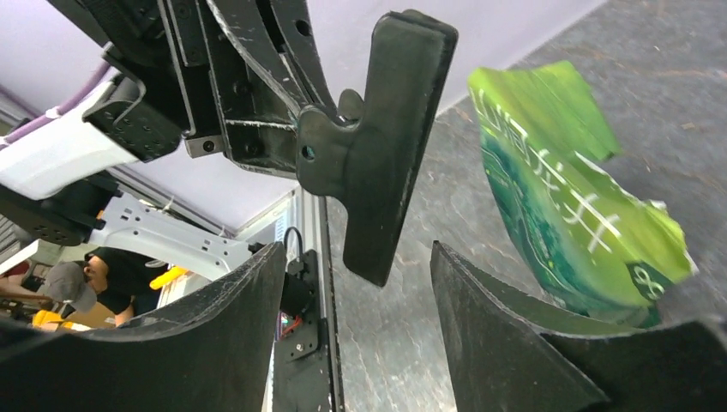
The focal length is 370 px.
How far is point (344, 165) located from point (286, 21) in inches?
3.44

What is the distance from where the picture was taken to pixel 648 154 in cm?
42.5

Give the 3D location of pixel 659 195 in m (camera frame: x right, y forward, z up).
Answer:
(0.323, 0.397, 0.012)

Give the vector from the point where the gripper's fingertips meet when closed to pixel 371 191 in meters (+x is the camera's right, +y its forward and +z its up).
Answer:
(0.005, -0.027, 0.023)

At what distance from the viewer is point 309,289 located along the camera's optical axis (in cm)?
63.8

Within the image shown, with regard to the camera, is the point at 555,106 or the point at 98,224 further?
the point at 98,224

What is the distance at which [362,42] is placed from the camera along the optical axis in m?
0.66

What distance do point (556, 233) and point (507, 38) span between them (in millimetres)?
520

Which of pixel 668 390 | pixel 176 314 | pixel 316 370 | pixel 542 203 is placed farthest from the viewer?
pixel 316 370

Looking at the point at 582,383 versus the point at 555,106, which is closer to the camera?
the point at 582,383

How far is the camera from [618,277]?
0.764ft

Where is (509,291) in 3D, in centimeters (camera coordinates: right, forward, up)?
(3.8, 9.4, -2.2)

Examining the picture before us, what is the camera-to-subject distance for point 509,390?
7.3 cm

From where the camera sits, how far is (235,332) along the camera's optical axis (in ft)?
0.30

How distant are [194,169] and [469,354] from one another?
0.82m

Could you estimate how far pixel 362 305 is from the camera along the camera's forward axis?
1.881 ft

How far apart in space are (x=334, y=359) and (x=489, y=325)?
1.698 ft

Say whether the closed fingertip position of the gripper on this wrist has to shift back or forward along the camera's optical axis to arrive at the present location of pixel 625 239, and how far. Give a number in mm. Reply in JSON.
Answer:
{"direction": "forward", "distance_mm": 70}

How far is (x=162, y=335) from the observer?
0.06 metres

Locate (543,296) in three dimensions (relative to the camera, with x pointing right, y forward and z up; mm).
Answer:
(206, 416, -101)

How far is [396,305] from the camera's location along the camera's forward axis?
533mm

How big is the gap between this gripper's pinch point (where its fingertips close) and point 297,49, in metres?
0.09

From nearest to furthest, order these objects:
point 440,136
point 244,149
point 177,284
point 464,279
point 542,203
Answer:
1. point 464,279
2. point 244,149
3. point 542,203
4. point 440,136
5. point 177,284

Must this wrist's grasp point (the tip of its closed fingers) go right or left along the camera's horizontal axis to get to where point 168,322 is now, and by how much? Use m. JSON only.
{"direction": "left", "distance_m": 0.037}

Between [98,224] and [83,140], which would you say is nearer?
[83,140]

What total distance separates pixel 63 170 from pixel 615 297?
0.48m

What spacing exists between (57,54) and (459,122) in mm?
687
